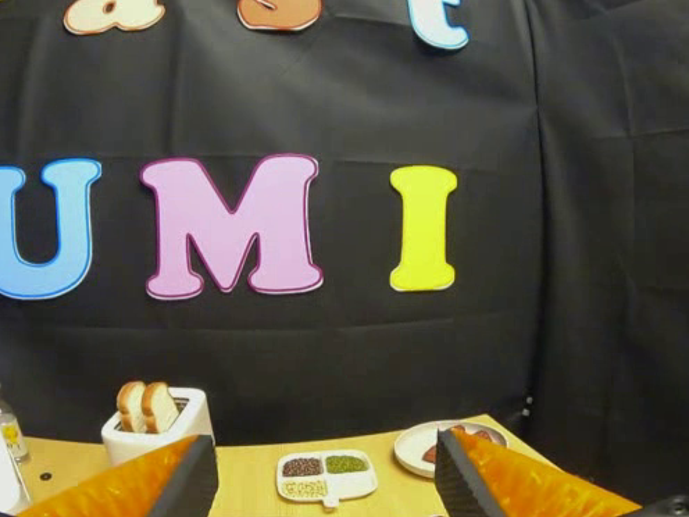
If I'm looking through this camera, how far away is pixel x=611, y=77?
about 35.6 in
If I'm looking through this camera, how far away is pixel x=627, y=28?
about 32.6 in
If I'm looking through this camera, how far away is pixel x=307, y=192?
about 35.9 in
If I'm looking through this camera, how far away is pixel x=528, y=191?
about 43.2 in
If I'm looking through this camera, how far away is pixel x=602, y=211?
about 38.2 in
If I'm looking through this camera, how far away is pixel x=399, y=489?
about 24.2 in
